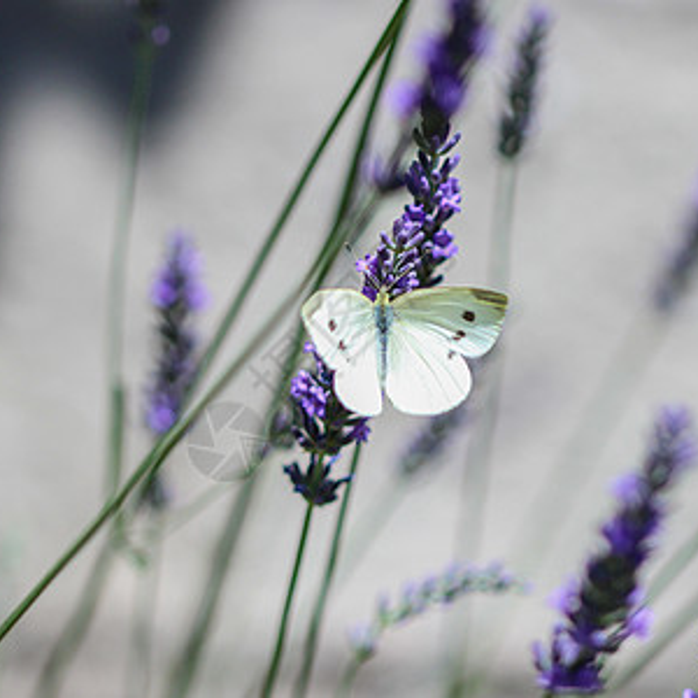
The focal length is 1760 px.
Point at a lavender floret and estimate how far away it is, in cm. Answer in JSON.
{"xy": [173, 345], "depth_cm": 51.3}
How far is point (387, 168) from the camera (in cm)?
47.7
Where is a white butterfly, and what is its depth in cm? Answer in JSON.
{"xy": [403, 345], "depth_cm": 38.6}
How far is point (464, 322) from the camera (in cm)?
37.9
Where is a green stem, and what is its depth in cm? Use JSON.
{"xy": [119, 257], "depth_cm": 53.4}
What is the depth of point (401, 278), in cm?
36.6
